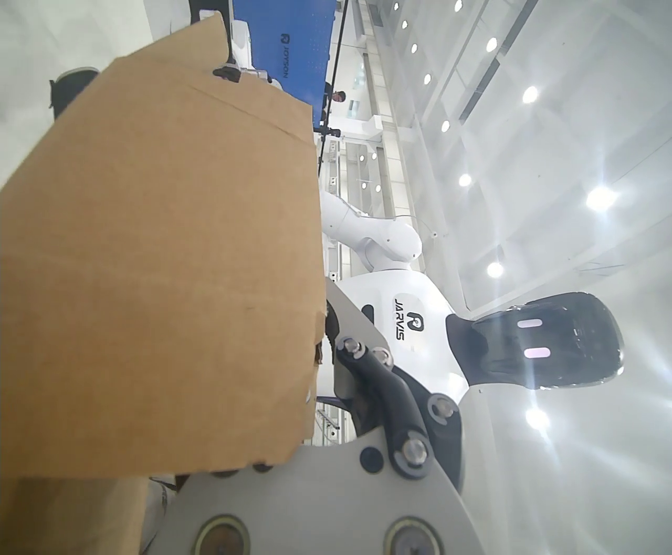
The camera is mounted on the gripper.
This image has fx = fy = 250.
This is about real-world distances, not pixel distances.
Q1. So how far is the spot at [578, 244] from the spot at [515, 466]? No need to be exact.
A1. 3.4 metres

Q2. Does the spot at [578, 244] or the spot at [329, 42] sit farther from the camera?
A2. the spot at [578, 244]

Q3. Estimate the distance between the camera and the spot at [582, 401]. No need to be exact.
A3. 2.9 metres

